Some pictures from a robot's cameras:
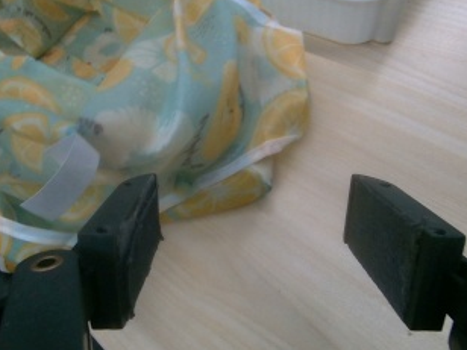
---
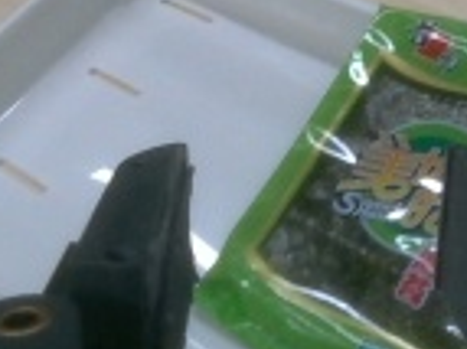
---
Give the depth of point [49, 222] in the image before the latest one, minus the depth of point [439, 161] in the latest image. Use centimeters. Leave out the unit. -8.5
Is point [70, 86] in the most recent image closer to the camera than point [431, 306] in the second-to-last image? no
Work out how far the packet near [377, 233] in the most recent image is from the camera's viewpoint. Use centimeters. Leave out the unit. 24.9
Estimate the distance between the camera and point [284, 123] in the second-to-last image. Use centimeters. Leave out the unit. 18.0
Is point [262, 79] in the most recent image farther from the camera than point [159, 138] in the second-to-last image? yes
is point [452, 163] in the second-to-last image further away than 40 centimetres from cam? no
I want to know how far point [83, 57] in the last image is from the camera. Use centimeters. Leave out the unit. 36.1
